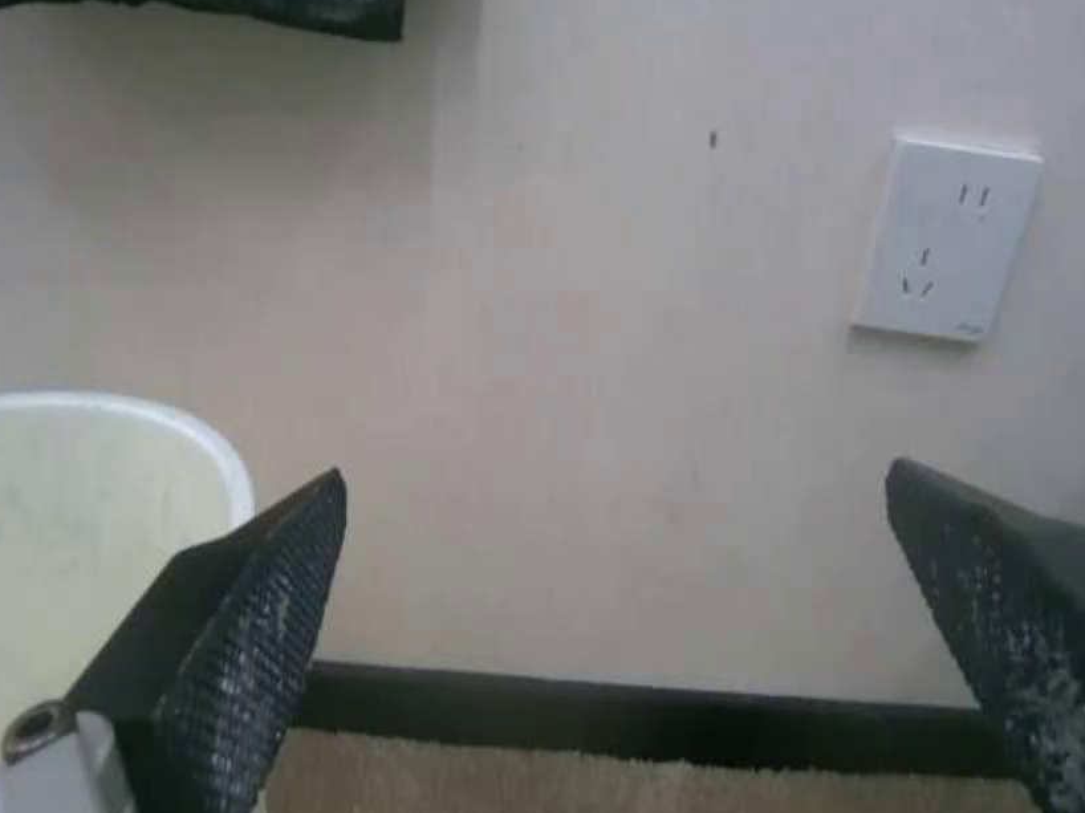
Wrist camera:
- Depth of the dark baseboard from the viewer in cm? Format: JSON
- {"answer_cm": 55.0}
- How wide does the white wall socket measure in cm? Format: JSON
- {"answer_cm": 9.1}
